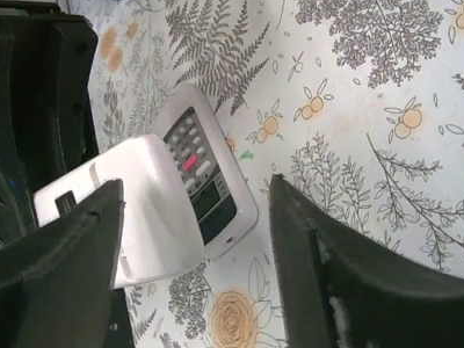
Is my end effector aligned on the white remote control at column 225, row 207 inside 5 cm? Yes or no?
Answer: No
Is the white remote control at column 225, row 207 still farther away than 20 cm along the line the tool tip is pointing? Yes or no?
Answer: No
